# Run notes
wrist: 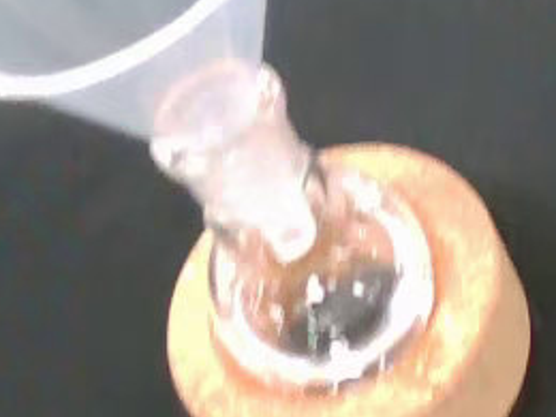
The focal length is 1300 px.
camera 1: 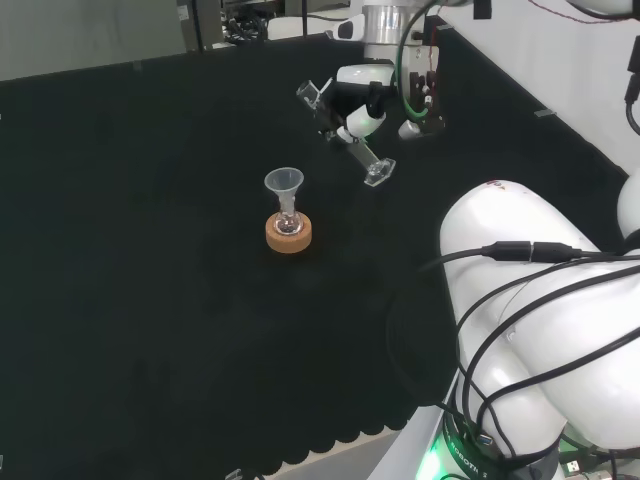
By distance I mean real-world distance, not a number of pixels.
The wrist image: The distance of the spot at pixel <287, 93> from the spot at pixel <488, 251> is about 11.3 centimeters.
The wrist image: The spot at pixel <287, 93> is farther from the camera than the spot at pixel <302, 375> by 9.9 centimeters.
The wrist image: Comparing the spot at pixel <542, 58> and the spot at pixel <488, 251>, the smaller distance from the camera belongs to the spot at pixel <488, 251>.
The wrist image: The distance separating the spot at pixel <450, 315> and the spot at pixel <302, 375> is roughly 3.4 centimeters.
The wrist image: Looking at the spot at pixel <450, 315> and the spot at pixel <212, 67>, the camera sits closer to the spot at pixel <212, 67>.
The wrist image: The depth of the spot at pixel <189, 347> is 29.4 centimeters.
